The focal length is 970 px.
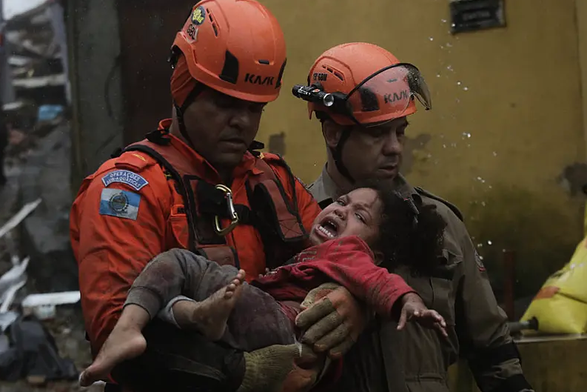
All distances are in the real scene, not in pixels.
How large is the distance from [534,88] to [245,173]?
326 cm

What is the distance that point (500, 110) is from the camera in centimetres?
600

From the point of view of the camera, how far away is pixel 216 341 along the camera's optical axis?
2.67m

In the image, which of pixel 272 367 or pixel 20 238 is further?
pixel 20 238

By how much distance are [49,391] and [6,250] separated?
938 mm

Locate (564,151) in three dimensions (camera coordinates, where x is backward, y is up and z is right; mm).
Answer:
(-5909, 272, 1657)

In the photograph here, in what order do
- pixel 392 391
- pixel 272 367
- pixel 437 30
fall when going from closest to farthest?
pixel 272 367
pixel 392 391
pixel 437 30

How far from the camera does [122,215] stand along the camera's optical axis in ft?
9.20

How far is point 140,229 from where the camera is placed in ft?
9.23

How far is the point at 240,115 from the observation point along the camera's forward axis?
307 centimetres

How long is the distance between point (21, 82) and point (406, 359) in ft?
12.2

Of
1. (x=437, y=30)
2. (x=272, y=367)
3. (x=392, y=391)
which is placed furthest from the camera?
(x=437, y=30)

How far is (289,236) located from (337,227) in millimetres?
239

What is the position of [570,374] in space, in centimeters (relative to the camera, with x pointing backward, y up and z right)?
(-487, -90, 140)

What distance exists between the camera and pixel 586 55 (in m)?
5.82

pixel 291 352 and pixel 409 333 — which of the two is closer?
pixel 291 352

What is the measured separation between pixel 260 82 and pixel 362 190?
61 centimetres

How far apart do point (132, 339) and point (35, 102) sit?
161 inches

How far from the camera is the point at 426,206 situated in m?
3.49

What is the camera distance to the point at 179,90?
10.2 ft

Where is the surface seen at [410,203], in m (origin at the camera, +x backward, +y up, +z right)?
(-3.43, -0.03, 0.42)

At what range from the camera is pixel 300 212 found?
11.1 ft

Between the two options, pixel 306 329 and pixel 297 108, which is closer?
pixel 306 329
